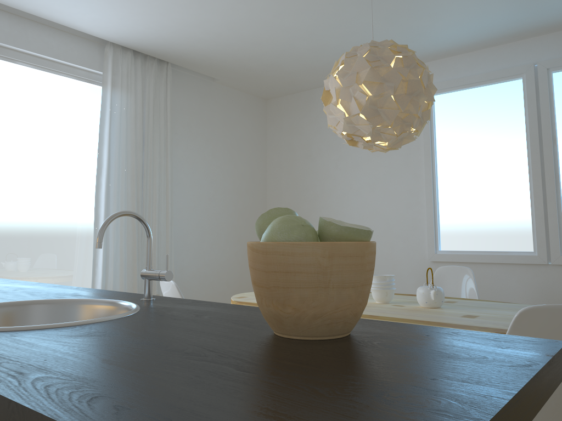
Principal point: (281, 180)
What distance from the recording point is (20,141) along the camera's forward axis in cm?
353

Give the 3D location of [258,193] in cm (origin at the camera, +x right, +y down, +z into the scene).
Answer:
(-25, 15, 541)

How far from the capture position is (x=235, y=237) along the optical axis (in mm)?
5068

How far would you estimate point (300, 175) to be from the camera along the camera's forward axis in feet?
17.2

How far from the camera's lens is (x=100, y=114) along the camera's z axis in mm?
3932

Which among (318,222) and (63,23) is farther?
(318,222)

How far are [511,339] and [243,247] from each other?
14.9 feet

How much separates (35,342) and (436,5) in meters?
3.36

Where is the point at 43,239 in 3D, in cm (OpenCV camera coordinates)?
(-176, 44, 361)

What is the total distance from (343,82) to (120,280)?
243 centimetres

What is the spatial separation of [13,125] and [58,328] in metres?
3.19

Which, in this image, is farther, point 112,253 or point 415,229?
point 415,229

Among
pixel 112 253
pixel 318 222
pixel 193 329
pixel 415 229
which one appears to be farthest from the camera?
pixel 318 222

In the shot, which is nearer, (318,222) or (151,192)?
(151,192)

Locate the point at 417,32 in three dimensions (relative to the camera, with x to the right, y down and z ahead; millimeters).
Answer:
(1068, -1159, 3803)

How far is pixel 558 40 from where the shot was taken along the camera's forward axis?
3796 mm

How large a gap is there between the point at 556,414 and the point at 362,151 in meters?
4.27

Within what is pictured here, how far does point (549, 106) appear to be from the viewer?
148 inches

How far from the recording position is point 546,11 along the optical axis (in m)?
3.46

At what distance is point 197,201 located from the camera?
470cm

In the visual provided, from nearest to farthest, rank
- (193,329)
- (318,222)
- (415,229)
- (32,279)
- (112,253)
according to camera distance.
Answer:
(193,329) < (32,279) < (112,253) < (415,229) < (318,222)

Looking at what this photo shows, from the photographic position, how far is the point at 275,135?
5519 millimetres

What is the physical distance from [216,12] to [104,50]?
1157 mm
